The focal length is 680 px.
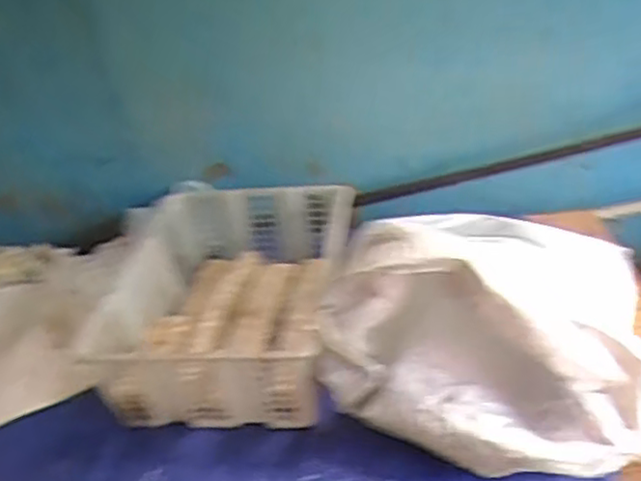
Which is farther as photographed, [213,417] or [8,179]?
[8,179]

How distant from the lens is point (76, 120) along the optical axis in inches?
50.93

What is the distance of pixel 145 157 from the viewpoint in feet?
4.409

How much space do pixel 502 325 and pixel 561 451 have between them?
0.161 meters

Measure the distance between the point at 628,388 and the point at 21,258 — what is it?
3.739 feet

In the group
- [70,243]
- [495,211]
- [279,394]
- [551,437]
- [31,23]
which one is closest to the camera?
[551,437]

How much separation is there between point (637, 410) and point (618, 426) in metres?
0.030

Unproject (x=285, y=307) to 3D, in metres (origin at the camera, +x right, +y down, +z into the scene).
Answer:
(-0.061, 0.116, 1.181)

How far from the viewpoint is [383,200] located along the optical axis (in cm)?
133.0

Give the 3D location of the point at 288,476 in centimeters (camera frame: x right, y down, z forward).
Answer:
(-4.4, 32.0, 92.3)

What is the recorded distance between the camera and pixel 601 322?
117.8 cm

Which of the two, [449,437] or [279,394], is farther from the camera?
[279,394]

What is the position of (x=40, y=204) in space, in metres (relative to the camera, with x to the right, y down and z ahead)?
(-0.602, -0.078, 1.462)

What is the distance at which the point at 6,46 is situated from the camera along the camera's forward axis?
4.054ft

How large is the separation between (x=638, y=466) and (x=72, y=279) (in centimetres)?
102.0

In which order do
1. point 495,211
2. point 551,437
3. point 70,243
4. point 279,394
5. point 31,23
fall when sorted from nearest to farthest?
1. point 551,437
2. point 279,394
3. point 31,23
4. point 495,211
5. point 70,243

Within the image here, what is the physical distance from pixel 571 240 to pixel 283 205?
51.0cm

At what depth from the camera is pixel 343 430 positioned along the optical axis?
956mm

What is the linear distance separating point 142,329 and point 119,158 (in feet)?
1.332

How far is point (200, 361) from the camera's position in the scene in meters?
0.915

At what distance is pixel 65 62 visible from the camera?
119.9cm

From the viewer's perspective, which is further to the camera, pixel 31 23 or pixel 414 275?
pixel 31 23

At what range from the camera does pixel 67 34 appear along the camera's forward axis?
115.4cm
